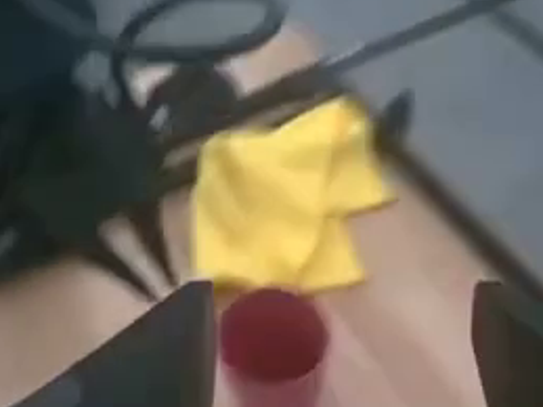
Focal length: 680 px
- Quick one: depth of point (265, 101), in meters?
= 0.757
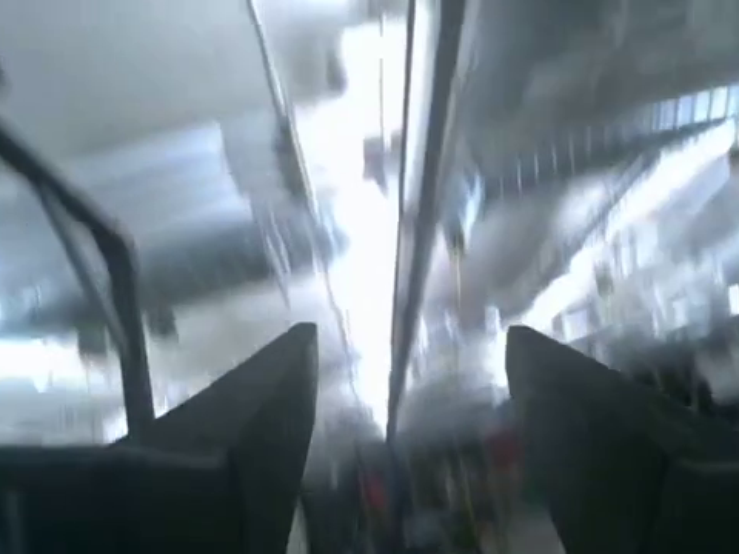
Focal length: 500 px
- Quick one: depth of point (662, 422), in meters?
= 0.065
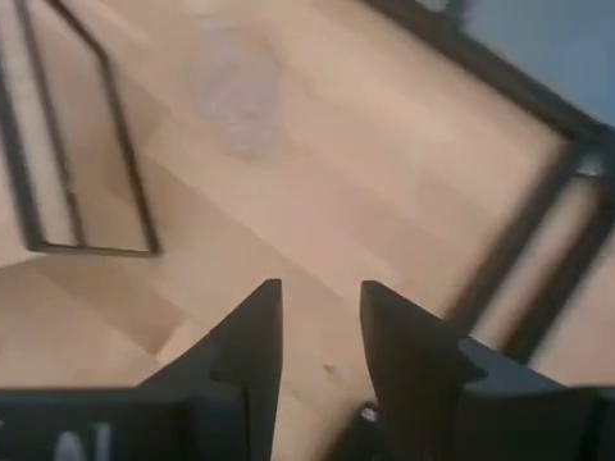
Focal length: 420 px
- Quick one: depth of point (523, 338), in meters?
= 0.381
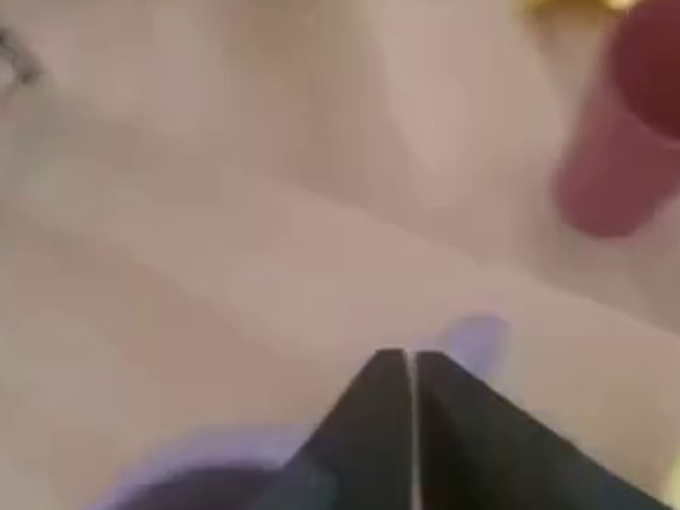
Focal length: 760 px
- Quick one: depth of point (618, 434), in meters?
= 0.253
